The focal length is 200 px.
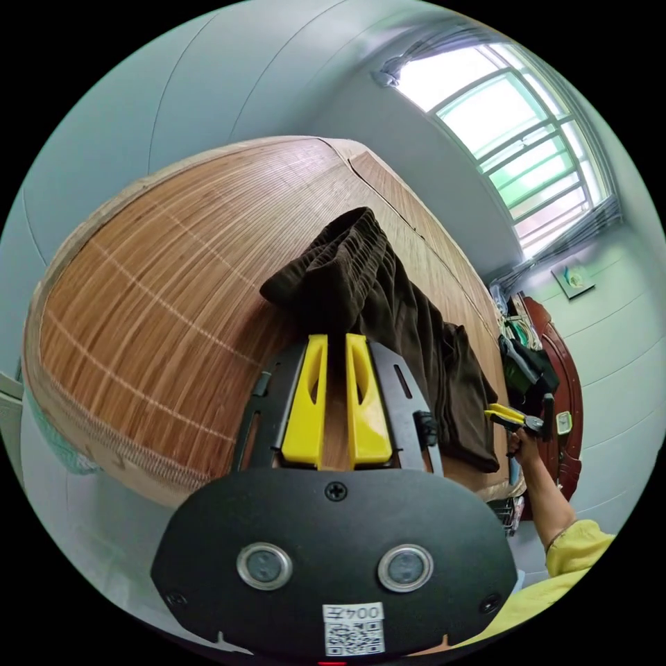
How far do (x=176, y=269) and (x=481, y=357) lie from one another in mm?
864

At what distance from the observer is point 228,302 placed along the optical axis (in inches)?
6.20

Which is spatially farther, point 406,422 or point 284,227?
point 284,227

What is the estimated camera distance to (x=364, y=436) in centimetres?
6.7

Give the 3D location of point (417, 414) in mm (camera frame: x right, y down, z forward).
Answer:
(34, 31, 75)

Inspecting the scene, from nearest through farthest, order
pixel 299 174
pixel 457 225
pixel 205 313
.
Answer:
1. pixel 205 313
2. pixel 299 174
3. pixel 457 225

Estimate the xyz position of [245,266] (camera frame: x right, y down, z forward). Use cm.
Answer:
(-9.0, -7.3, 17.7)

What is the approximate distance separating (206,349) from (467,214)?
88.81 inches

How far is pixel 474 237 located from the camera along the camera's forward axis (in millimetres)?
1577

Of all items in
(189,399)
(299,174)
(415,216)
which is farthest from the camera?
(415,216)

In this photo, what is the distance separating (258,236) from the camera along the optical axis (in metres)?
0.197

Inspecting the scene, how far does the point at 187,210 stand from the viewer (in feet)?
0.480

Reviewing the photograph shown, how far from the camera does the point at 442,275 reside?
0.609m

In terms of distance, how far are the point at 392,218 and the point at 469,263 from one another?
124.0 centimetres

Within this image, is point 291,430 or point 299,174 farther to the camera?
point 299,174

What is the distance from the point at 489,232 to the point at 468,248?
0.988 feet

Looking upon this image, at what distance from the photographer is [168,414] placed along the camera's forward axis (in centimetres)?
10.5

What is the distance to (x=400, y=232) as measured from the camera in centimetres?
50.5

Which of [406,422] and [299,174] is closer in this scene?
[406,422]

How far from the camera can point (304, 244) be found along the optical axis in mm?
239

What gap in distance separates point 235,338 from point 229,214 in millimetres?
150

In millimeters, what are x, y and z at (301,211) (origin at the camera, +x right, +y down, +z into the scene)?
(-51, -195, 259)

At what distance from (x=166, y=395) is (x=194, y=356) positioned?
1.46 inches
